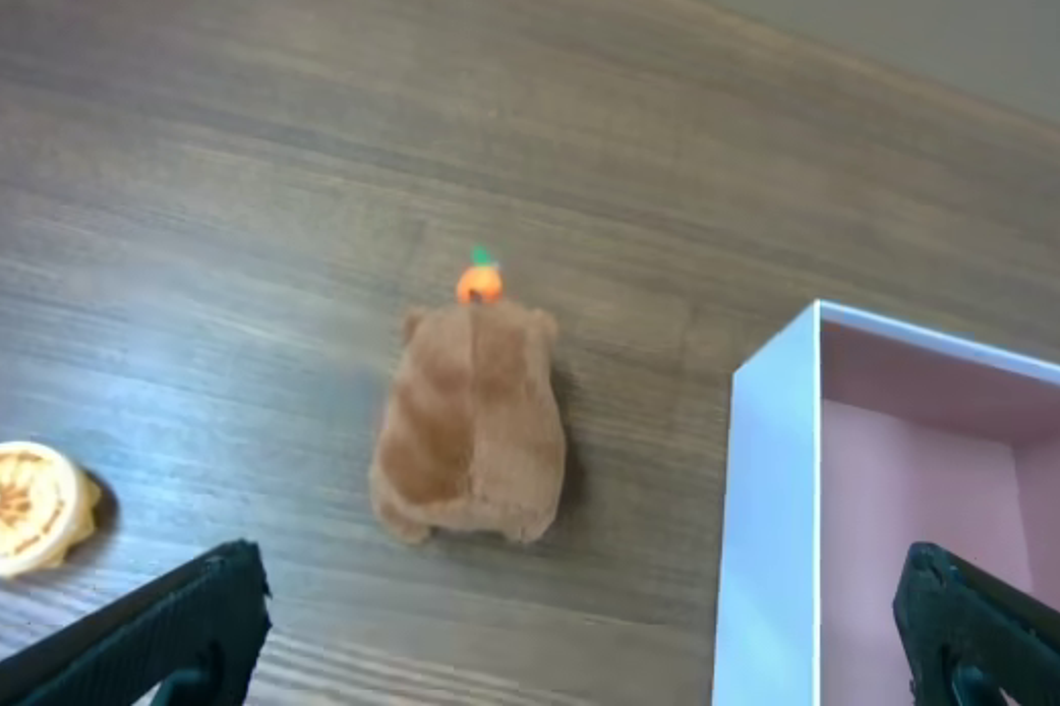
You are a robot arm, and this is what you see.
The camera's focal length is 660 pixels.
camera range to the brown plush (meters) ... 0.248
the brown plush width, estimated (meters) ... 0.069
